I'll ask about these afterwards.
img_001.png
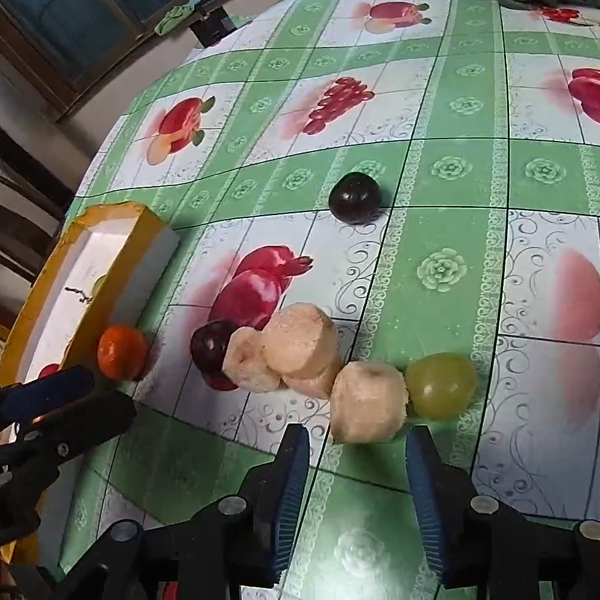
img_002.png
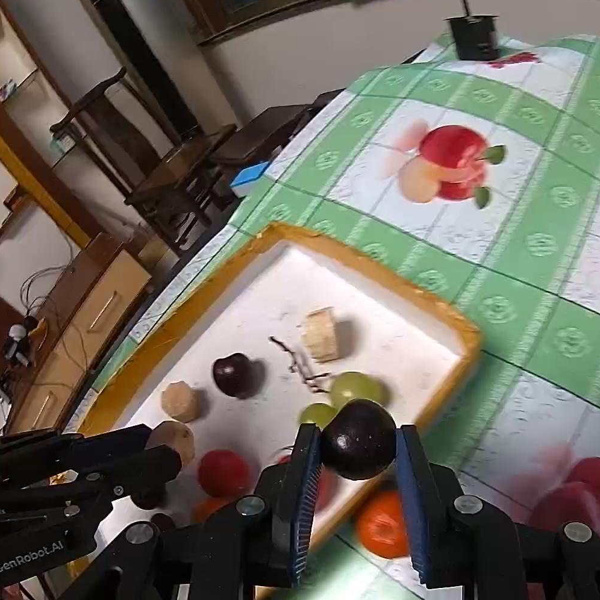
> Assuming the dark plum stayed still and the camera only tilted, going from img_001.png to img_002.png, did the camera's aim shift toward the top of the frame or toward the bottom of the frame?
Toward the top of the frame
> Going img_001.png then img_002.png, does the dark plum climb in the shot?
No
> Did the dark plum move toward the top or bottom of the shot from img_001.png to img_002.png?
Bottom
